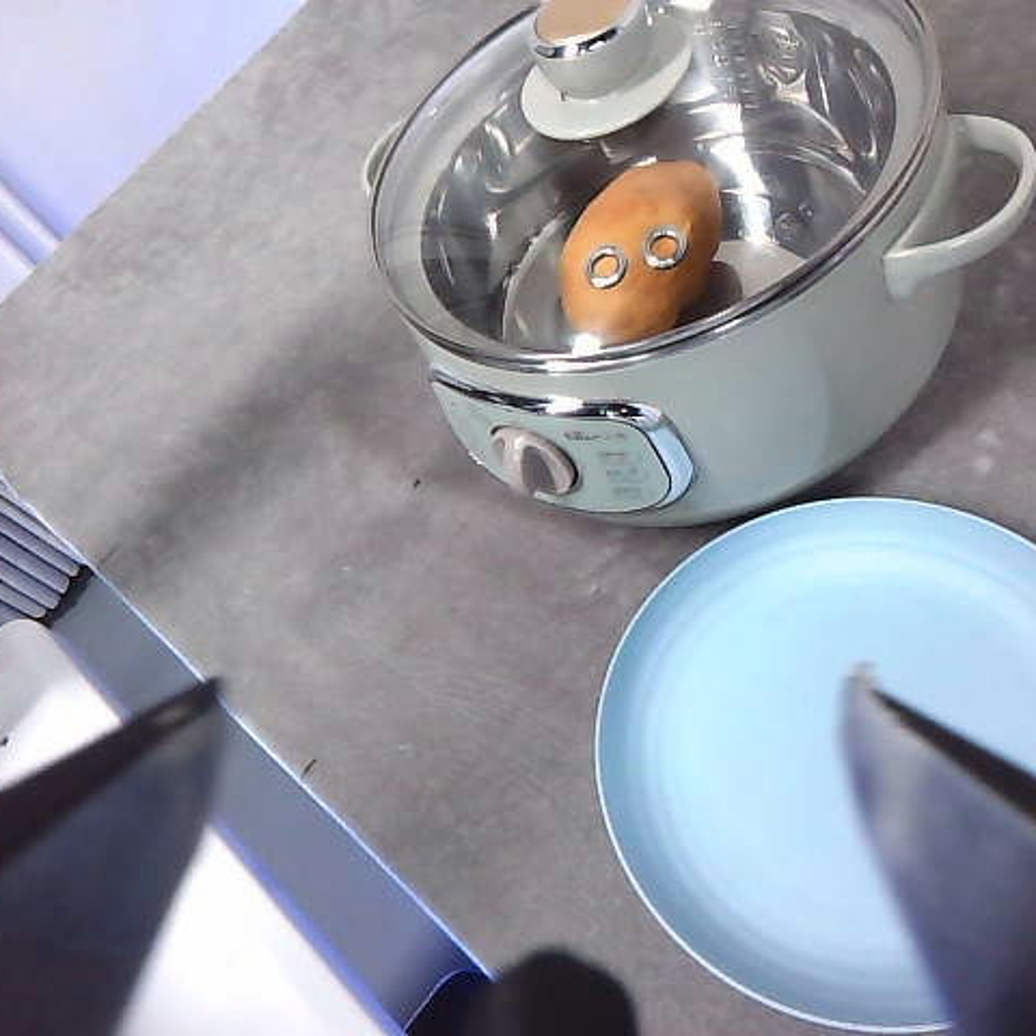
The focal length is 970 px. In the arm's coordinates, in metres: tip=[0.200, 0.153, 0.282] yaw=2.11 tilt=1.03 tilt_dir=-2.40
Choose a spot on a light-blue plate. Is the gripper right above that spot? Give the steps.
Light-blue plate: pixel (732, 825)
Where the gripper would land: (769, 1024)
Offset right in the picture ≈ -0.005 m
Offset up in the picture ≈ 0.068 m
Picture right, in the arm's axes = (cos(yaw), sin(yaw)) = (cos(2.11), sin(2.11)) = (-0.513, 0.858)
Picture up, in the arm's axes = (-sin(yaw), cos(yaw)) = (-0.858, -0.513)
Move = offset right × picture right + offset up × picture up = -0.005 × (-0.513, 0.858) + 0.068 × (-0.858, -0.513) = (-0.056, -0.039) m
Target = tip + move = (0.200, 0.153) + (-0.056, -0.039) = (0.144, 0.114) m
Length of the move = √((-0.056)² + (-0.039)²) = 0.068 m
Lined up (within 0.02 m)? 0.068 ≥ 0.02, so no
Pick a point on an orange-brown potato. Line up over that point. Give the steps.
Orange-brown potato: pixel (665, 193)
Where the gripper would land: (769, 1024)
Offset right in the picture ≈ 0.010 m, after correcting for the viewing angle (in raw pixels, the point is left of the landing spot)
Offset up in the picture ≈ 0.306 m
Picture right, in the arm's axes = (cos(yaw), sin(yaw)) = (cos(2.11), sin(2.11)) = (-0.513, 0.858)
Picture up, in the arm's axes = (-sin(yaw), cos(yaw)) = (-0.858, -0.513)
Move = offset right × picture right + offset up × picture up = 0.010 × (-0.513, 0.858) + 0.306 × (-0.858, -0.513) = (-0.268, -0.148) m
Target = tip + move = (0.200, 0.153) + (-0.268, -0.148) = (-0.068, 0.005) m
Length of the move = √((-0.268)² + (-0.148)²) = 0.306 m
Lined up before moving (within 0.02 m)? 0.306 ≥ 0.02, so no
